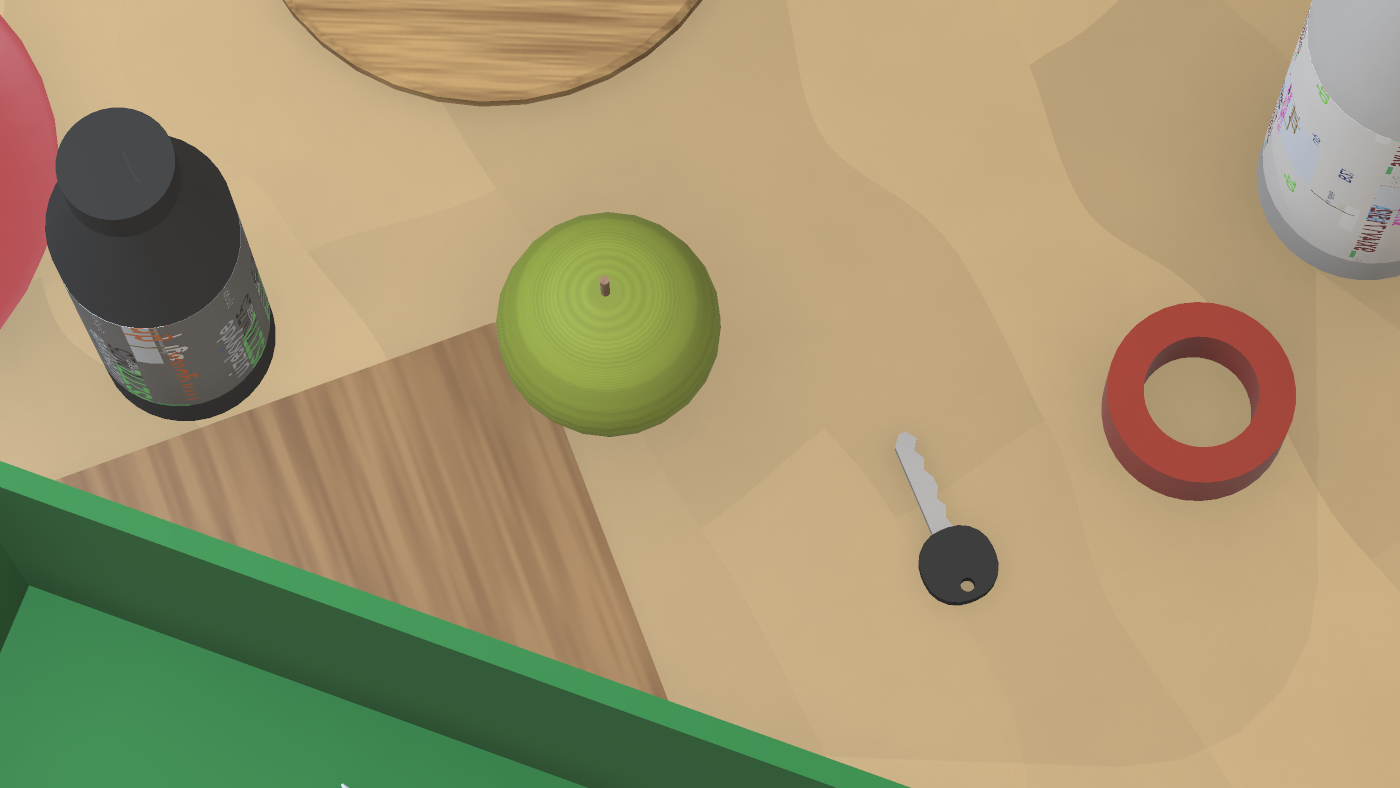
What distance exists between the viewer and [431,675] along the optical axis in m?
1.049

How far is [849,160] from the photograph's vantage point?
3.852ft

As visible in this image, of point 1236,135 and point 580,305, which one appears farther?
point 1236,135

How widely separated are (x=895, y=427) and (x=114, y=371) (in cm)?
21.8

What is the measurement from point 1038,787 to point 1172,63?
21.7 centimetres

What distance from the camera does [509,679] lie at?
1.018m

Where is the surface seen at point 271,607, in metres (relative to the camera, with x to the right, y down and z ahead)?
(-0.109, 0.054, 1.041)

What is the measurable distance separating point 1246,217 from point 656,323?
0.183 m

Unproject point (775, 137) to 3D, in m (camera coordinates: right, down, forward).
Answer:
(0.022, -0.074, 1.176)

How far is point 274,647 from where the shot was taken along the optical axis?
1.091 meters

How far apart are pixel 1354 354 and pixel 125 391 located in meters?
0.346

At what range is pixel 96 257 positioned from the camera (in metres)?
1.045

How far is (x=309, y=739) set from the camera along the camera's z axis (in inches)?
44.18

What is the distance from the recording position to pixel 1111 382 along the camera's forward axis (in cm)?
113.4

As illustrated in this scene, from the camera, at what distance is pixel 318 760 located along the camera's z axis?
1.120 meters

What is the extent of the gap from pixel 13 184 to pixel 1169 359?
1.085ft

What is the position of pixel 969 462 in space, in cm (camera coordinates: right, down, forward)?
(7.6, 1.9, 114.8)

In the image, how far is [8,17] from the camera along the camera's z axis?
1.190 m

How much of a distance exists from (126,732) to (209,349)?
0.110 m
